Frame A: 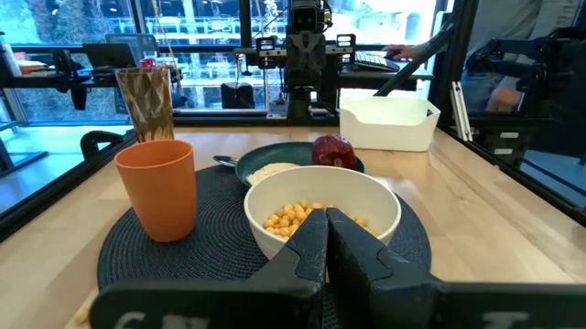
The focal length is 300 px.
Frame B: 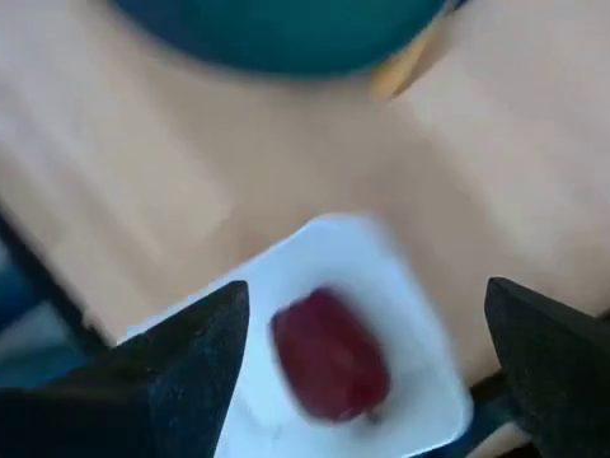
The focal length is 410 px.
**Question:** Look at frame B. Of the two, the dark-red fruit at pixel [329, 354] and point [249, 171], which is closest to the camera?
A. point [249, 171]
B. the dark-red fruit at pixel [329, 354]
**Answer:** B

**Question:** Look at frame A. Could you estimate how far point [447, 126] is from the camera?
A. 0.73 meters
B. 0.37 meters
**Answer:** A

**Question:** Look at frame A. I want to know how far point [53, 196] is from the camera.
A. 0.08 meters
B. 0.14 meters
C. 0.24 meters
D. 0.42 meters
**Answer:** D

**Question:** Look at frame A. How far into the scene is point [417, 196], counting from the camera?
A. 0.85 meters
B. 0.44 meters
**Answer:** B

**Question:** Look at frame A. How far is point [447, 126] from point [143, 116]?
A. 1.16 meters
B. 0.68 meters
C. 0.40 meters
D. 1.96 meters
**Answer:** B

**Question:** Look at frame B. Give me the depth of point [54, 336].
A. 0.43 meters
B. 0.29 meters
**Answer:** A

